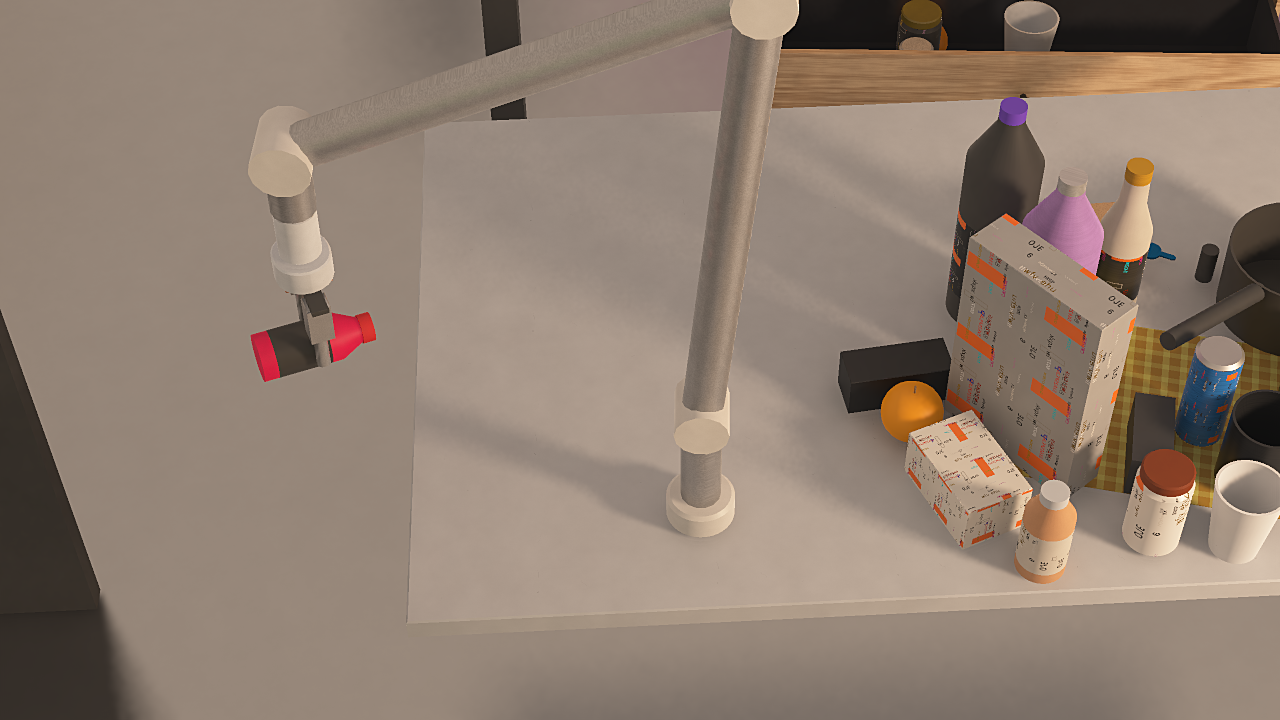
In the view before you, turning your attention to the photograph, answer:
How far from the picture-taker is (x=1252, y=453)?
2127mm

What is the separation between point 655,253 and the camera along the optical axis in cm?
246.9

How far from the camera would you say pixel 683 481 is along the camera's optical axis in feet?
7.00

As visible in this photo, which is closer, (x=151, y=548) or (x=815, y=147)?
(x=815, y=147)

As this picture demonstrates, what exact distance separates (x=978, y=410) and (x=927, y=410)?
6.4cm

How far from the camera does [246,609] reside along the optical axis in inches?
116.31

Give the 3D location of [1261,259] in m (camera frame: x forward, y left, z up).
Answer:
(2.437, -0.762, 0.123)

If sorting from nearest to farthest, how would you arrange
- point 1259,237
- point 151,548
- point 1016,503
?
1. point 1016,503
2. point 1259,237
3. point 151,548

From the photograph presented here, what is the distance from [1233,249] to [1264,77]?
747 mm

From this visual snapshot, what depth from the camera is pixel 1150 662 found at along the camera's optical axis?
286.9 centimetres

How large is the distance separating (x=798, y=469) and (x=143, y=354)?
1.48m

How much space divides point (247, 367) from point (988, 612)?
1269 millimetres

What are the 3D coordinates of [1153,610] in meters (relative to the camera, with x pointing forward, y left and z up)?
(2.931, -0.757, -0.369)

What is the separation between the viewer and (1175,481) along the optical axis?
206.0 centimetres

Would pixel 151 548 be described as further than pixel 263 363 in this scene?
Yes

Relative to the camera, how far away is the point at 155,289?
3415mm

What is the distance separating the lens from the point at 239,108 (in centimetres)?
374.0

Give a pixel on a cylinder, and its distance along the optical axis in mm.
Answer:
(1207, 263), 2397 mm
